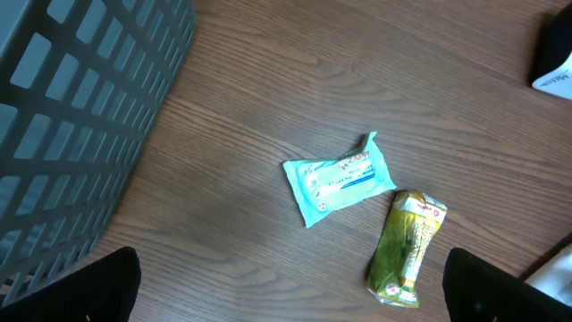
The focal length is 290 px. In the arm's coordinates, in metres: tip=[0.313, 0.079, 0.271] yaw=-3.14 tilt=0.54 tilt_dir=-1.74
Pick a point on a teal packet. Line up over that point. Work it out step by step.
Teal packet: at (332, 183)
Spot straight below the gripper: (263, 205)
Gap right in the picture ≈ 0.081 m
Gap up in the picture ≈ 0.028 m
Picture right, in the arm's axes = (cos(yaw), sin(yaw)) = (cos(-3.14), sin(-3.14)) = (-1.000, -0.002)
Picture up, in the arm's axes = (-sin(yaw), cos(yaw)) = (0.002, -1.000)
Move = gap right * picture right + gap up * picture up = 0.081 * (-1.000, -0.002) + 0.028 * (0.002, -1.000) = (-0.081, -0.028) m
Goal = tip + move = (0.313, 0.079) + (-0.081, -0.028) = (0.232, 0.051) m
Distance to move = sqrt((-0.081)^2 + (-0.028)^2) = 0.086 m
Lined up already (within 0.02 m)? 0.086 >= 0.02, so no
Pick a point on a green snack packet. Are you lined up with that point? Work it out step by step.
Green snack packet: at (417, 213)
Spot straight below the gripper: (263, 205)
Gap right in the picture ≈ 0.180 m
Gap up in the picture ≈ -0.005 m
Picture right, in the arm's axes = (cos(yaw), sin(yaw)) = (cos(-3.14), sin(-3.14)) = (-1.000, -0.002)
Picture up, in the arm's axes = (-sin(yaw), cos(yaw)) = (0.002, -1.000)
Move = gap right * picture right + gap up * picture up = 0.180 * (-1.000, -0.002) + (-0.005) * (0.002, -1.000) = (-0.180, 0.005) m
Goal = tip + move = (0.313, 0.079) + (-0.180, 0.005) = (0.133, 0.084) m
Distance to move = sqrt((-0.180)^2 + 0.005^2) = 0.180 m
Lined up (within 0.02 m)? 0.180 >= 0.02, so no
